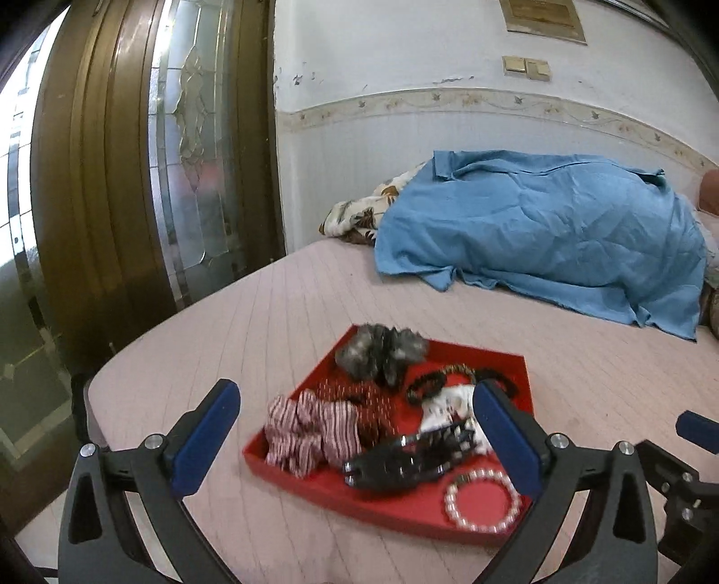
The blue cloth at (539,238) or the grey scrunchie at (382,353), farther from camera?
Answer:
The blue cloth
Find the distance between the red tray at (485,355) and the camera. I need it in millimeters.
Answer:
About 319 millimeters
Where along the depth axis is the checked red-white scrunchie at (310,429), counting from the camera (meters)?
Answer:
About 0.207 meters
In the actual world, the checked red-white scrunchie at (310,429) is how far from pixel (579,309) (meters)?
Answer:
About 0.588 meters
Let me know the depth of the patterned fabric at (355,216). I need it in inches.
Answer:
About 31.4 inches
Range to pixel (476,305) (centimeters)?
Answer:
About 50.9 centimeters
